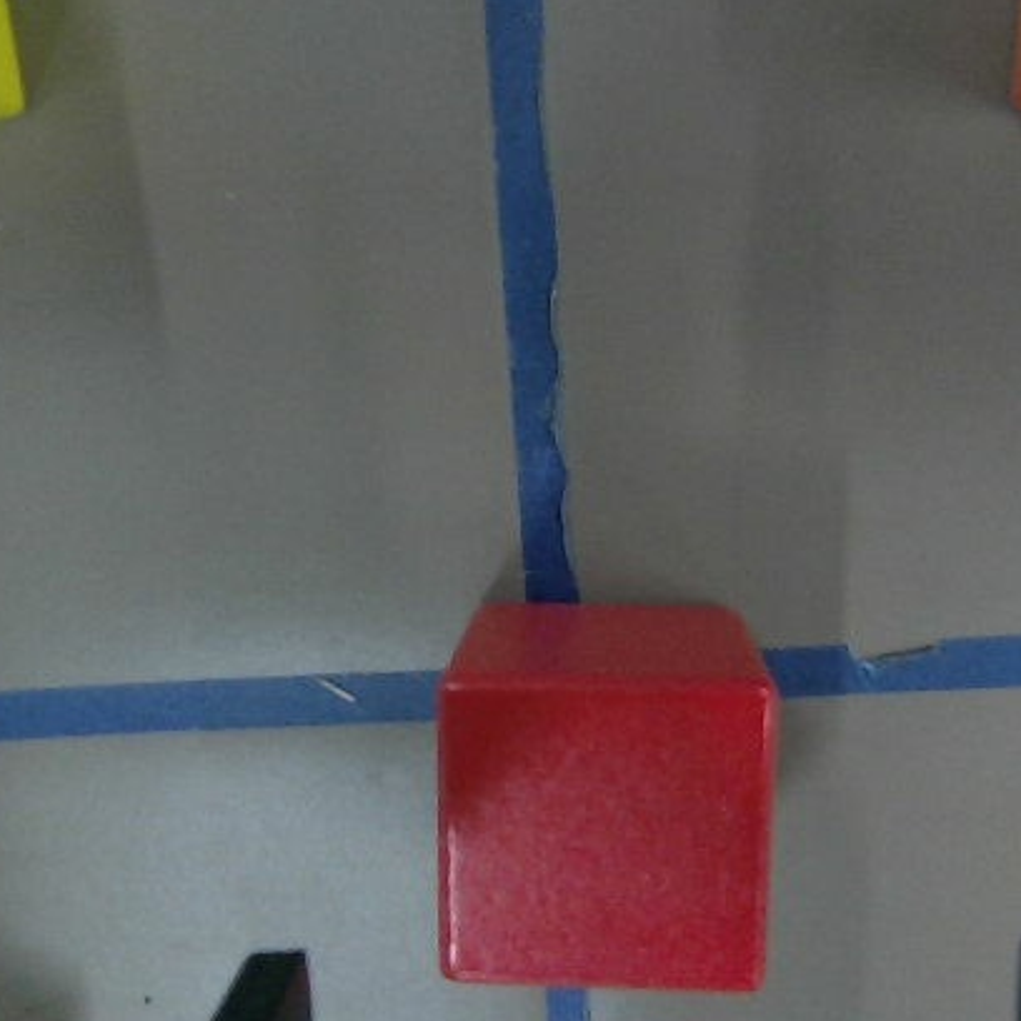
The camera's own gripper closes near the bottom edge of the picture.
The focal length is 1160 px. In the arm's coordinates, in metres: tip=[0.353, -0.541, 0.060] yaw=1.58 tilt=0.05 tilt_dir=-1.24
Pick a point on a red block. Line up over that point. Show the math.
Red block: pixel (606, 731)
Where the gripper would land: (655, 938)
Error right in the picture ~ -0.007 m
Error up in the picture ~ 0.031 m
Picture right, in the arm's axes = (cos(yaw), sin(yaw)) = (cos(1.58), sin(1.58)) = (-0.009, 1.000)
Picture up, in the arm's axes = (-sin(yaw), cos(yaw)) = (-1.000, -0.009)
Move = error right * picture right + error up * picture up = -0.007 * (-0.009, 1.000) + 0.031 * (-1.000, -0.009) = (-0.031, -0.007) m
New position = tip + move = (0.353, -0.541) + (-0.031, -0.007) = (0.322, -0.548) m
Length of the move = sqrt((-0.031)**2 + (-0.007)**2) = 0.032 m
Lined up already (within 0.02 m)? 0.032 >= 0.02, so no
